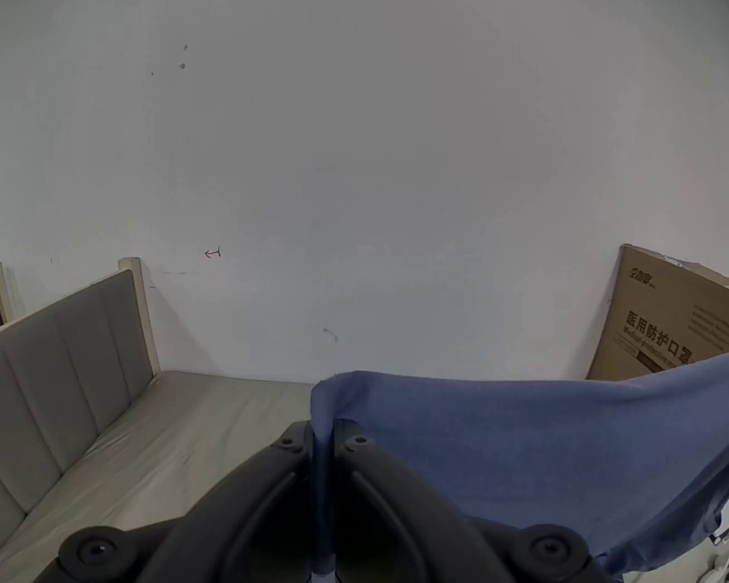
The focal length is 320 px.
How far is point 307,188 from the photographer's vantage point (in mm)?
755

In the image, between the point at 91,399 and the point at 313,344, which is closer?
the point at 91,399

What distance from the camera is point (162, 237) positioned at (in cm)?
77.4

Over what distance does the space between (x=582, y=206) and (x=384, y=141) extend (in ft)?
1.985

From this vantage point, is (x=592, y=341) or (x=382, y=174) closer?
(x=382, y=174)

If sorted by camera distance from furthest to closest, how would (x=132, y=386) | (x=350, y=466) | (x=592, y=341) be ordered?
(x=592, y=341) > (x=132, y=386) > (x=350, y=466)

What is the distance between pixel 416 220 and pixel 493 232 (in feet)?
0.713

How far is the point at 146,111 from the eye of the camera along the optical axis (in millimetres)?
654

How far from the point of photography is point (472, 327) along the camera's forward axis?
0.887 m

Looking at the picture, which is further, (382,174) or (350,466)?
(382,174)

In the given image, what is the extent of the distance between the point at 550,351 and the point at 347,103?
94.6 cm

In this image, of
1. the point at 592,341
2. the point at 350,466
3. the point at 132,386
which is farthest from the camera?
the point at 592,341

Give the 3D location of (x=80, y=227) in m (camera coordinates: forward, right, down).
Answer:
(0.742, -0.920, -0.217)

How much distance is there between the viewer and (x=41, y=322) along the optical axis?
1.371 ft

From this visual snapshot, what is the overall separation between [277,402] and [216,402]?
6.89 inches

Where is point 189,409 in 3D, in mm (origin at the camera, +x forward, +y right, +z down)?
(732, -466, 323)

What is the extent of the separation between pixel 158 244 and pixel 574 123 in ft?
4.103

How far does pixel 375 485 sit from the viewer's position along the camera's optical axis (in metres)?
0.071

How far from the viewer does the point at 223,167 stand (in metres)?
0.726

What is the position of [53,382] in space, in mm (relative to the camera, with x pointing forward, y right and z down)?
(434, -655, 199)

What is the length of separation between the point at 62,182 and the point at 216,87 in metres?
0.642

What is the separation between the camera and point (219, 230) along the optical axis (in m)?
0.777

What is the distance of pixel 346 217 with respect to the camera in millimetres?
781
